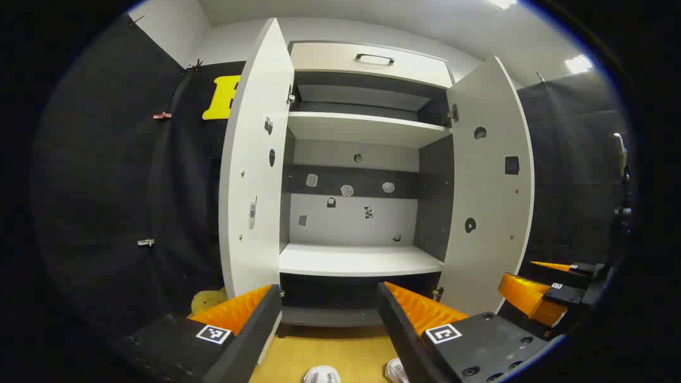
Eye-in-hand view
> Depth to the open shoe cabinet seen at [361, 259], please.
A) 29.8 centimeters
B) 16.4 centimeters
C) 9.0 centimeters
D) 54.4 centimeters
D) 54.4 centimeters
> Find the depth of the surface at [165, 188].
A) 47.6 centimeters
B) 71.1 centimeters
B) 71.1 centimeters
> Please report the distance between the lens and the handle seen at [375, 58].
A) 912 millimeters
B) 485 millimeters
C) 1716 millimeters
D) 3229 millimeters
B) 485 millimeters
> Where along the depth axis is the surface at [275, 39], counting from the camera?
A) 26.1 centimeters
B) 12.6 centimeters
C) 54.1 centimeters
A) 26.1 centimeters
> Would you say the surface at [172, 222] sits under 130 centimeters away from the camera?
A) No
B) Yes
B) Yes
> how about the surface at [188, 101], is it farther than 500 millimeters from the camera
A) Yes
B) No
A) Yes
